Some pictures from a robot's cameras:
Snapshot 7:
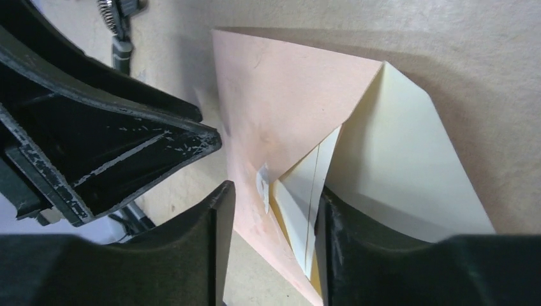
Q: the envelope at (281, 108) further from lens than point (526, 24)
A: yes
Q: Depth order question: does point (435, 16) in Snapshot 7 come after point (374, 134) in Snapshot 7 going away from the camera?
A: no
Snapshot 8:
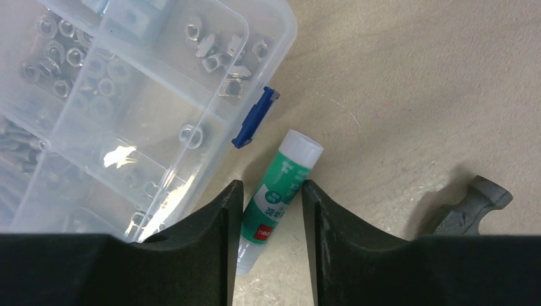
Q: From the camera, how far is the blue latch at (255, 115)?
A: I'd estimate 10.7 cm.
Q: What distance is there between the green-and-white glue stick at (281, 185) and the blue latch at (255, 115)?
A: About 4.4 cm.
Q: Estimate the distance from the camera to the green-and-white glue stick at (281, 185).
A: 13.7 cm from the camera.
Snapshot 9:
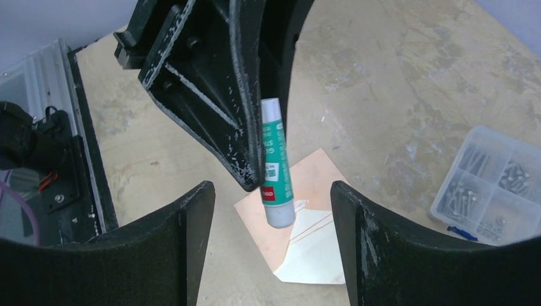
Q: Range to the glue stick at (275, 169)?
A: I'd estimate 15.5 cm.
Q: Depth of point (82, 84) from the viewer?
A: About 57.1 cm from the camera.
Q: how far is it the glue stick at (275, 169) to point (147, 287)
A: ~9.4 cm
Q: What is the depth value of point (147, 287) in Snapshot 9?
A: Looks like 7.1 cm.
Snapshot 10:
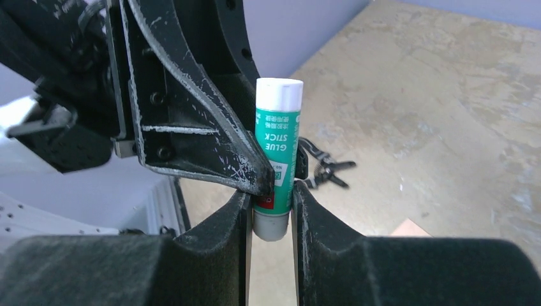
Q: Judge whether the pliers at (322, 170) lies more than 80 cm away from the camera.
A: no
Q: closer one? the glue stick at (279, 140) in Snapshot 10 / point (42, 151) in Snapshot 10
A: The glue stick at (279, 140) in Snapshot 10.
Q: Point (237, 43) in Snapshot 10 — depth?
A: That's 16.0 cm.
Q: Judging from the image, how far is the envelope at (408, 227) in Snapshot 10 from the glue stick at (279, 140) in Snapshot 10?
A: 33.9 cm
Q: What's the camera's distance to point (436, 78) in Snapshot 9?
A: 43.0 cm or so.
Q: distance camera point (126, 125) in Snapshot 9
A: Estimated at 51.5 cm.
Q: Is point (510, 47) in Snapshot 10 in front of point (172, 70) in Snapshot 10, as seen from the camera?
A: no
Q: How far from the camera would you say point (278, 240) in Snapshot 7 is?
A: That's 19.3 cm.
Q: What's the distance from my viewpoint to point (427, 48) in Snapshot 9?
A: Close to 44.9 cm.
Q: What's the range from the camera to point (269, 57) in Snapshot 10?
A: That's 70.6 cm.
